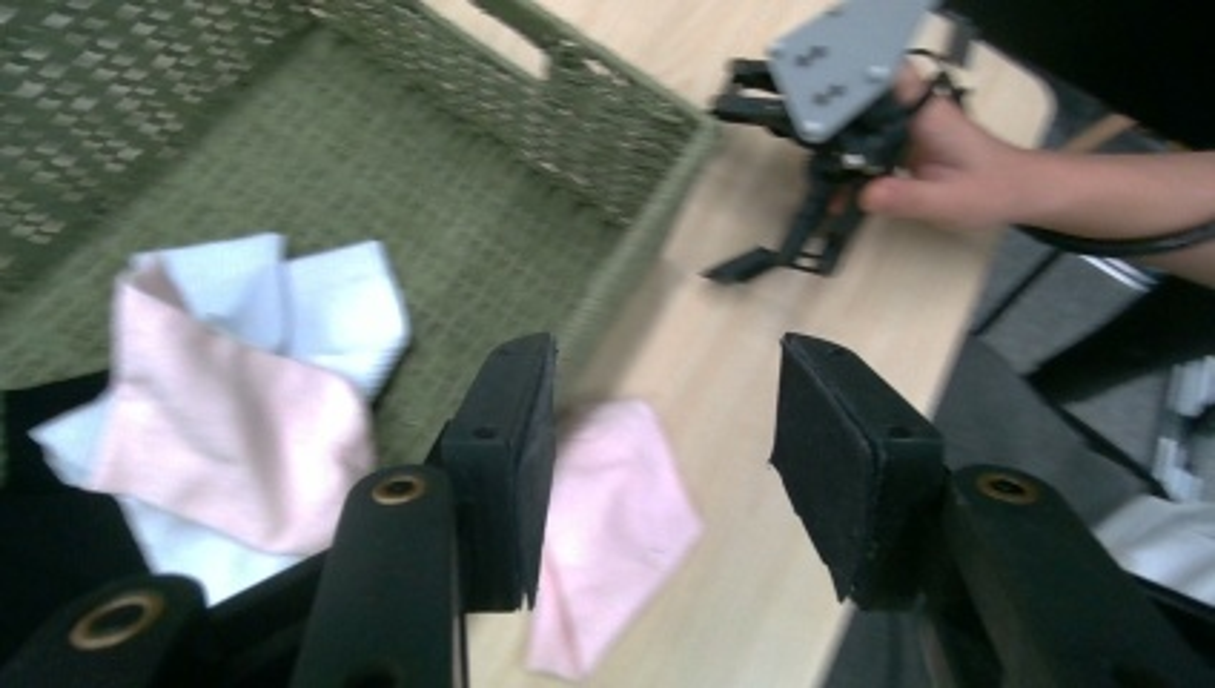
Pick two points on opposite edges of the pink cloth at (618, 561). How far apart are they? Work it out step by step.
Actual size ≈ 12.7 cm
Edges: (605, 651), (641, 405)
Size in the image = sqrt((641 - 605)^2 + (651 - 405)^2) = 249 px
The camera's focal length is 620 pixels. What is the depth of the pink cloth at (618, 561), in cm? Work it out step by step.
Depth = focal length * actual size / size in the image = 620 * 12.7 / 249 = 31.6 cm
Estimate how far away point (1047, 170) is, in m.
0.34
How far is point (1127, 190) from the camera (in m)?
0.35
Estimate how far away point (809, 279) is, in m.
0.39
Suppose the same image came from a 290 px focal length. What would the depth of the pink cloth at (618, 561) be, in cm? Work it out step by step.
Depth = focal length * actual size / size in the image = 290 * 12.7 / 249 = 14.8 cm
